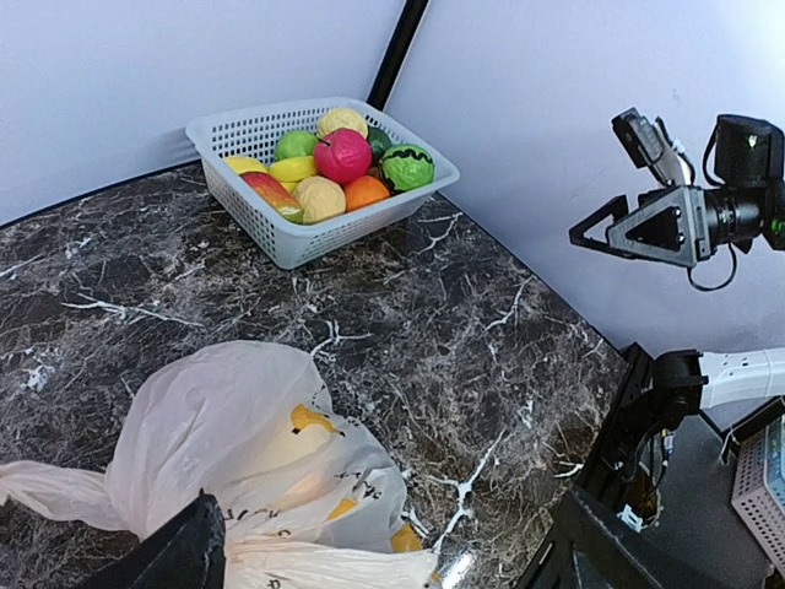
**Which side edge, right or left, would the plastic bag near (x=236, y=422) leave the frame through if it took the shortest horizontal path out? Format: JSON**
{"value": "left"}

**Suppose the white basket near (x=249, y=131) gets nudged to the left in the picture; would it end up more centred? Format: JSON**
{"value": "no"}

